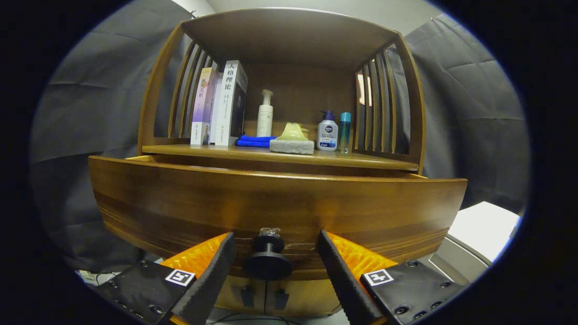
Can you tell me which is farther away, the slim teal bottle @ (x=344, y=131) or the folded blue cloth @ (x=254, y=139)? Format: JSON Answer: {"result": "slim teal bottle"}
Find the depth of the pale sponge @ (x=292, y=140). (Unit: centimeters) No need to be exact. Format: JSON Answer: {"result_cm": 27}
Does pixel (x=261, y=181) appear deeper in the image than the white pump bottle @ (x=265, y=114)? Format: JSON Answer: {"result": false}
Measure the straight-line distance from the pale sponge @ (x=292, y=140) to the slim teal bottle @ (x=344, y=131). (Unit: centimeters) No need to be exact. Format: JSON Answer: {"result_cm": 30}
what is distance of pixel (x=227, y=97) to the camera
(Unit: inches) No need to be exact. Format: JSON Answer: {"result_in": 15}
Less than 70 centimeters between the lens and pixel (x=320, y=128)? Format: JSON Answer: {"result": true}
